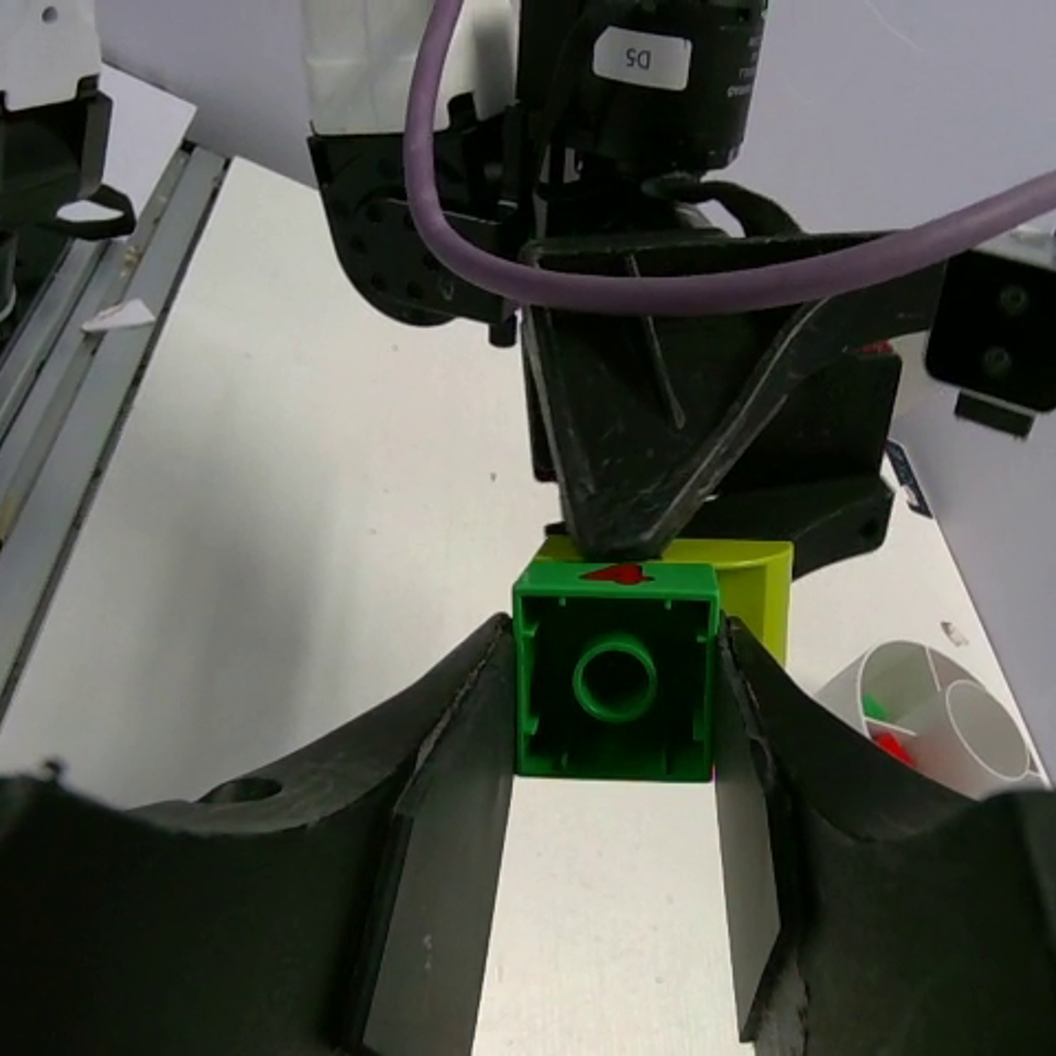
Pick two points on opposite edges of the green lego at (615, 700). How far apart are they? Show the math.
Actual size ≈ 3.3 cm
Opposite edges: (614, 777), (617, 565)
Size in the image = √((617 - 614)² + (777 - 565)²) = 212 px
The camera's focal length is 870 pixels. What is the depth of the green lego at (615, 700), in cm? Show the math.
Depth = focal length · actual size / size in the image = 870 · 3.3 / 212 = 13.5 cm
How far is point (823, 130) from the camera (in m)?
0.723
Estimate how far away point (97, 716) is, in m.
0.354
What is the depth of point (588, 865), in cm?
43.4
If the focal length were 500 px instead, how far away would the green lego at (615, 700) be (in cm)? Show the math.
Depth = focal length · actual size / size in the image = 500 · 3.3 / 212 = 7.8 cm
